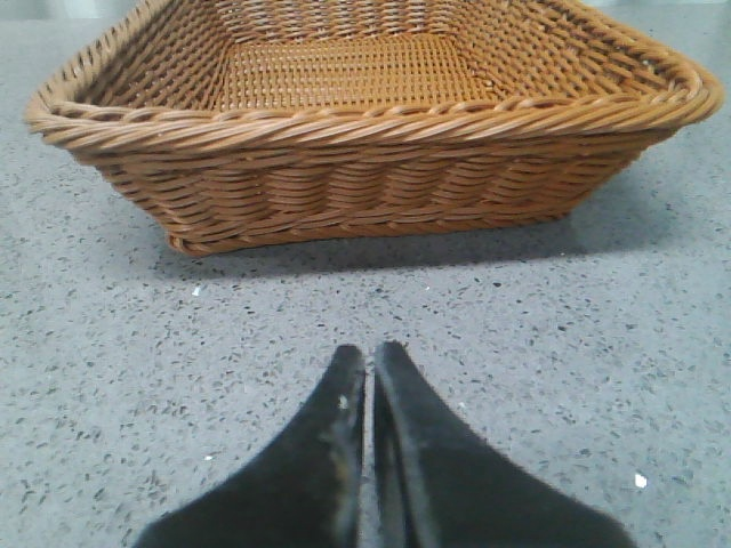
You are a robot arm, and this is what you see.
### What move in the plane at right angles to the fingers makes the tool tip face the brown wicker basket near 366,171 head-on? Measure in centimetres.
right 0.2 cm, up 2.8 cm

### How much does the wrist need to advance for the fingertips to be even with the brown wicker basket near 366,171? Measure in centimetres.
10.1 cm

